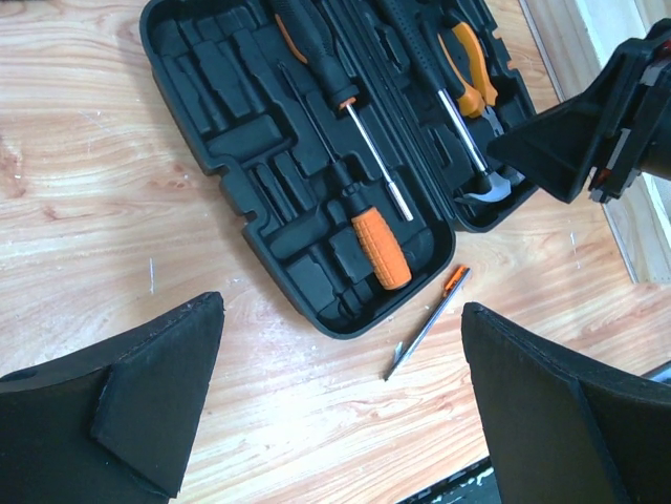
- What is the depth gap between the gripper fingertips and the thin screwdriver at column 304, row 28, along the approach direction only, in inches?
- 8.8 inches.
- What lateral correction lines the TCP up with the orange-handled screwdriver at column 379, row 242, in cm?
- 2.5 centimeters to the right, approximately.
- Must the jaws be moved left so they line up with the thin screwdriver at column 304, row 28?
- Yes.
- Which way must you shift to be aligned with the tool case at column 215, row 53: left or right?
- Left, as far as I can tell.
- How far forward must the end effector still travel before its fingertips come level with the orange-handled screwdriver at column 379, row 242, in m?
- 0.120 meters in the pointing direction.
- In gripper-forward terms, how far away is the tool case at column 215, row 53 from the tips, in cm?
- 18.8 centimeters more.
